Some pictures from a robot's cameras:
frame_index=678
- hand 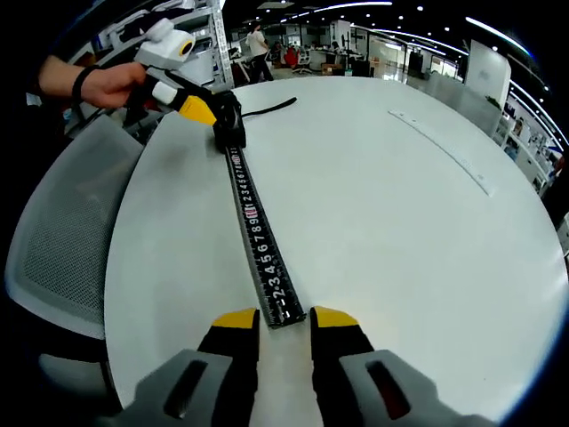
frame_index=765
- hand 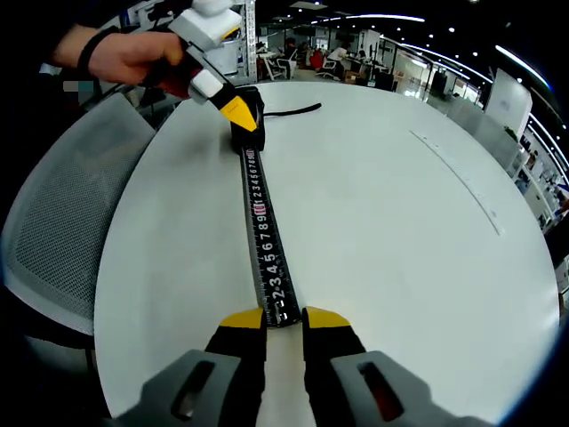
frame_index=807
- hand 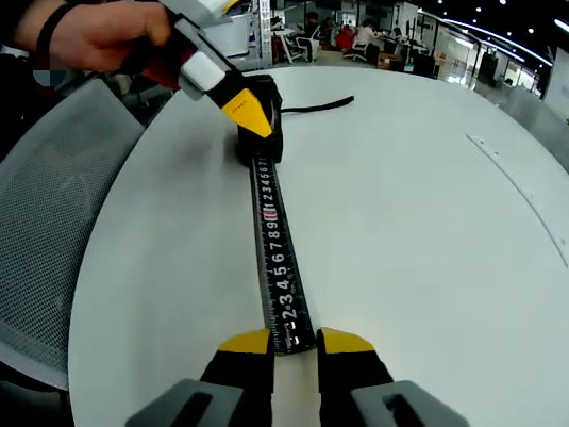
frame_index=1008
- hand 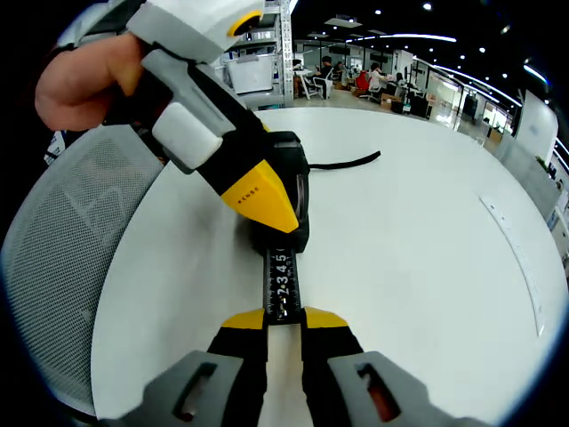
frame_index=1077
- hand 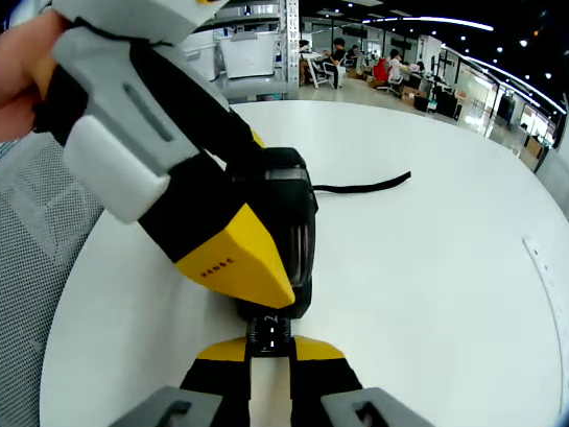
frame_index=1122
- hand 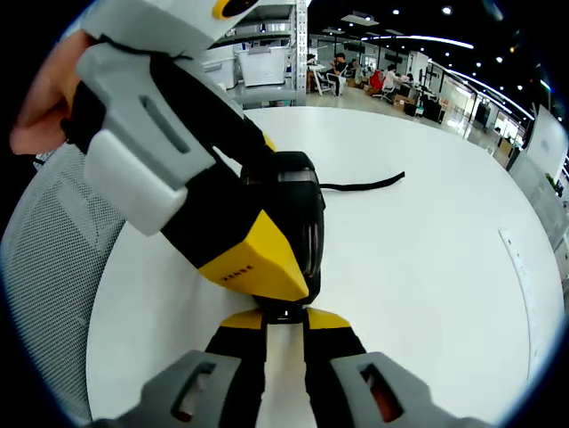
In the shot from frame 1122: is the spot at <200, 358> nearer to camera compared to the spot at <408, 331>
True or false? true
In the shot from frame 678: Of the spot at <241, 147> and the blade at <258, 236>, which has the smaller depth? the blade at <258, 236>
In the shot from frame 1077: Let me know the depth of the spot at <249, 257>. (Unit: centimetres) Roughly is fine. approximately 7 centimetres
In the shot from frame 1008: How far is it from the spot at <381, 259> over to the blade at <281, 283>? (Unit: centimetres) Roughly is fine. approximately 9 centimetres
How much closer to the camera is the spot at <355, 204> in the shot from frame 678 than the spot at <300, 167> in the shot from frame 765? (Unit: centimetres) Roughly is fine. 4 centimetres
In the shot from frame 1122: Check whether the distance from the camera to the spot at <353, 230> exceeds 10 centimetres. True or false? true
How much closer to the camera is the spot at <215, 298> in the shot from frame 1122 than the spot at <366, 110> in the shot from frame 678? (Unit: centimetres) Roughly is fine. 21 centimetres
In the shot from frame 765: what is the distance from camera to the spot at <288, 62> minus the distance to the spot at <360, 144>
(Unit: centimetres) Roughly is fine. approximately 267 centimetres
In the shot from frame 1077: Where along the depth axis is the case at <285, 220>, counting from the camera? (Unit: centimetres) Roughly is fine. approximately 10 centimetres
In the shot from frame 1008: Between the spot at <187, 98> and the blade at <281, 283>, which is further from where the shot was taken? the blade at <281, 283>
